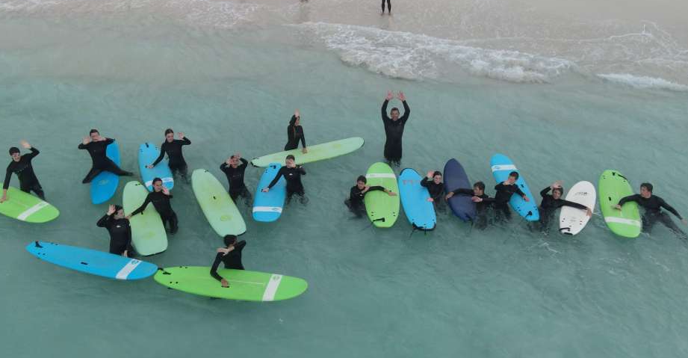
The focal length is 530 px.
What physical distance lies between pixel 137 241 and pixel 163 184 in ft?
3.88

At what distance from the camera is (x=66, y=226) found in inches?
381

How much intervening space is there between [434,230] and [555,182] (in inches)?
121

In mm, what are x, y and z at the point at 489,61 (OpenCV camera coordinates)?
(4308, -3463, 15644)

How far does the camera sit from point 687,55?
1593cm

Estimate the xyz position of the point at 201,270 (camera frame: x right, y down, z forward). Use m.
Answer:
(-2.28, 1.47, 8.53)

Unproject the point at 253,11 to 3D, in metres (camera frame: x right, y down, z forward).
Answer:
(-3.09, -5.73, 18.29)

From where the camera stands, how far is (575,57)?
52.1ft

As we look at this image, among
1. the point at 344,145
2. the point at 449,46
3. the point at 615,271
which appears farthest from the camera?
the point at 449,46

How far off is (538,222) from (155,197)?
6.95m

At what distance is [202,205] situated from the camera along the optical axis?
993 centimetres

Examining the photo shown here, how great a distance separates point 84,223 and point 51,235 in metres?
0.55

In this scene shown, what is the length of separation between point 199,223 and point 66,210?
8.35 feet

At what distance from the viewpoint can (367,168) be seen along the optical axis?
37.7 ft

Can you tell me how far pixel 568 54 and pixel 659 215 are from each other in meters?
7.74

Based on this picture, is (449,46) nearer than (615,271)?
No

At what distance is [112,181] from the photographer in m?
10.5

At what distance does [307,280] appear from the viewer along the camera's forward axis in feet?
28.9

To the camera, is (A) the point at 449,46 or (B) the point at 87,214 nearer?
(B) the point at 87,214

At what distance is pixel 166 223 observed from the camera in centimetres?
975

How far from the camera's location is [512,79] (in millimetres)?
14920

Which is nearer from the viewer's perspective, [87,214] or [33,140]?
[87,214]

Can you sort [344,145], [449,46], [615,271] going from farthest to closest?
[449,46], [344,145], [615,271]
